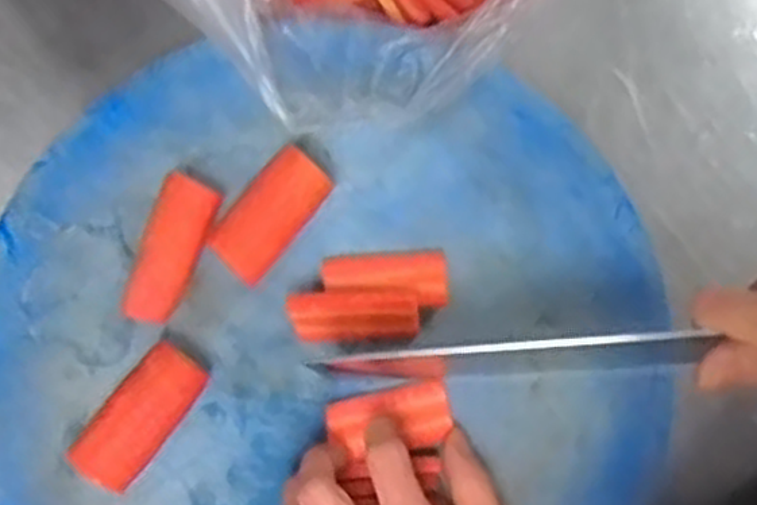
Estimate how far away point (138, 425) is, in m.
0.538
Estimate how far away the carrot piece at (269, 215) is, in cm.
58.0
